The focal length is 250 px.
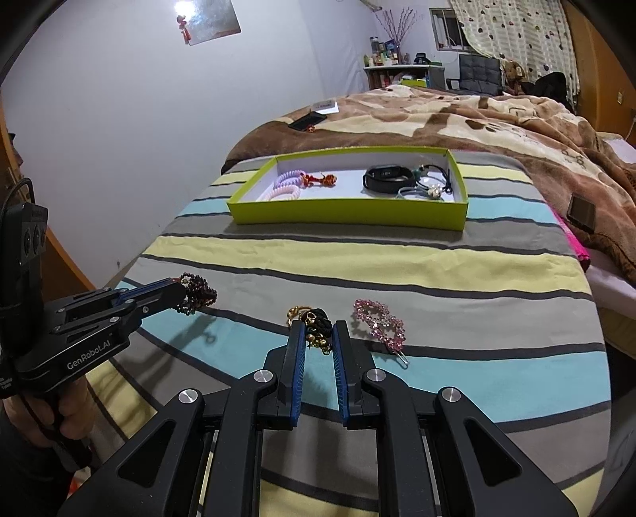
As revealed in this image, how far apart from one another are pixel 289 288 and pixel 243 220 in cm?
14.3

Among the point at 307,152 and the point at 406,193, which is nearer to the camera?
the point at 406,193

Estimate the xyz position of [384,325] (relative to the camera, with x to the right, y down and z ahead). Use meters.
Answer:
(0.045, 0.038, 0.157)

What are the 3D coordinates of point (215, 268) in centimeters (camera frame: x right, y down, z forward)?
(-11.3, 0.1, 25.7)

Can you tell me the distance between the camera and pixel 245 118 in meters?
1.426

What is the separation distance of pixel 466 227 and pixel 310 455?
240 millimetres

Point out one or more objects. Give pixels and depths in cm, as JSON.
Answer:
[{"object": "brown patterned blanket", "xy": [496, 115], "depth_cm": 67.7}, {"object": "shallow lime-green cardboard tray", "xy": [350, 212], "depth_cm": 24.3}]

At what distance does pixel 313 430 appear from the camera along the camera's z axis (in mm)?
124

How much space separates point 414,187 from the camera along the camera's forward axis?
273 mm

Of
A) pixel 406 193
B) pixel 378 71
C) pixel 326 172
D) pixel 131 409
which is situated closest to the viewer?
pixel 131 409

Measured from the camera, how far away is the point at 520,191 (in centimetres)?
23.2

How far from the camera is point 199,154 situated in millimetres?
1329

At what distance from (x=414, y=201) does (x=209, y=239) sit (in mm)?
254

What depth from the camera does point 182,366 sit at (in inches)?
6.82

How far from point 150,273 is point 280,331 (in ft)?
0.770

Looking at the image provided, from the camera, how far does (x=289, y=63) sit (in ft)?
4.606

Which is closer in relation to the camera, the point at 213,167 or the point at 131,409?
the point at 131,409

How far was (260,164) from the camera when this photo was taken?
0.474 meters
